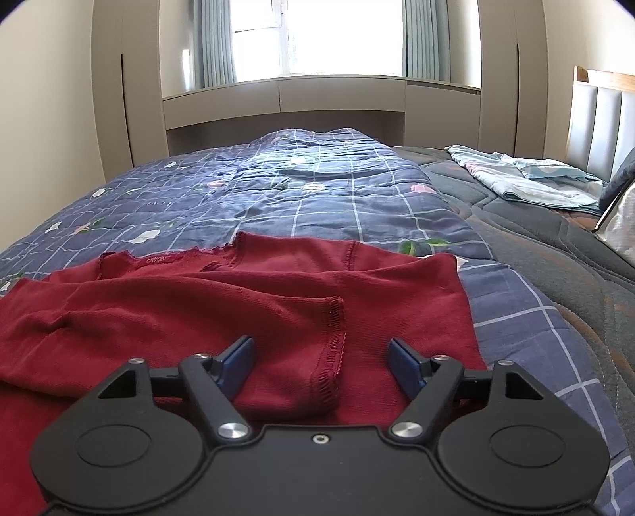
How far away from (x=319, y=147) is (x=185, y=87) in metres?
1.50

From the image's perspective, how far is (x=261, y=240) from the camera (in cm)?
28.0

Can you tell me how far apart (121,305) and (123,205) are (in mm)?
465

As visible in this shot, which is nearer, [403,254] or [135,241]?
[403,254]

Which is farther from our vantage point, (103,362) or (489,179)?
(489,179)

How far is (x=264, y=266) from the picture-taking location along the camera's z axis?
0.799 ft

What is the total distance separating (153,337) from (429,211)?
0.32m

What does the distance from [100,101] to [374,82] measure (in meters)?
1.72

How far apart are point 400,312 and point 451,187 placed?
1.704ft

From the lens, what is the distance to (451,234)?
29.6 cm

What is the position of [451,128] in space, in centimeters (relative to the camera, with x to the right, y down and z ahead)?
(74.3, -82.6, 144.3)

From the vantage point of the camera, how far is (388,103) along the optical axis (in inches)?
54.91

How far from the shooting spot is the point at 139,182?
2.305 feet

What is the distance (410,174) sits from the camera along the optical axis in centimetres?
47.2

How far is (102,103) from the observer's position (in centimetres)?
126.7

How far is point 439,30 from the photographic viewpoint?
1.43 meters

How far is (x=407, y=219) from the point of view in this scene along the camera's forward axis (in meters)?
0.33

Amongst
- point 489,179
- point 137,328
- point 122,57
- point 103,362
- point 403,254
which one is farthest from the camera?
point 122,57

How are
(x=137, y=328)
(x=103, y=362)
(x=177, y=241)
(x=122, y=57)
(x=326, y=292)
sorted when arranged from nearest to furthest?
1. (x=103, y=362)
2. (x=137, y=328)
3. (x=326, y=292)
4. (x=177, y=241)
5. (x=122, y=57)

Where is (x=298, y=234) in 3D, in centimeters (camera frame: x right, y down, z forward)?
(-2.5, -4.0, 30.5)

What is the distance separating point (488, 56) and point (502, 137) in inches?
20.53

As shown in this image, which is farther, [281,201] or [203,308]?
[281,201]

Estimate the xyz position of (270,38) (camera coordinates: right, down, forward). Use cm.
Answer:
(-37.2, -167.5, 160.4)
